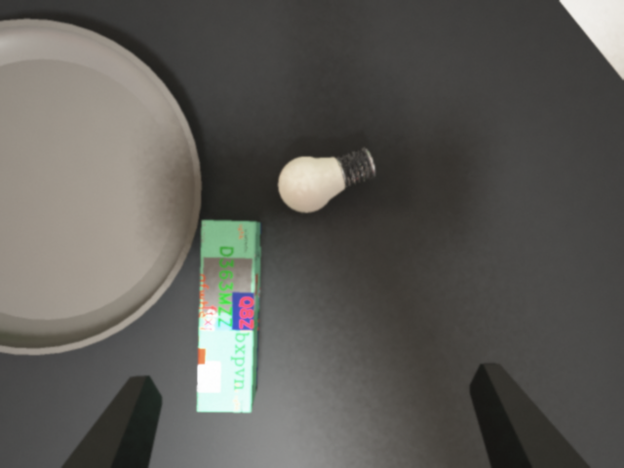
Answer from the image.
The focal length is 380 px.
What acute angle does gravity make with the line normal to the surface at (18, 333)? ~33 deg
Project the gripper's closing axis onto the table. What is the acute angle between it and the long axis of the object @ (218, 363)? ~86 deg
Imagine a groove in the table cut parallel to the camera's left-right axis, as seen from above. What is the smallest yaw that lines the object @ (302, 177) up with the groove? ~19 deg
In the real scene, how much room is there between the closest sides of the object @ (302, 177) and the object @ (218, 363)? ~1.7 centimeters
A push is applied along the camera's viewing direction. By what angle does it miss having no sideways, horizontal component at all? ~2 deg
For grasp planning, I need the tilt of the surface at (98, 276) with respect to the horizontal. ~0 deg
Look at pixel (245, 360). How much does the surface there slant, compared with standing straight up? ~89 deg
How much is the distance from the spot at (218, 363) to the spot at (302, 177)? ~9.8 centimeters
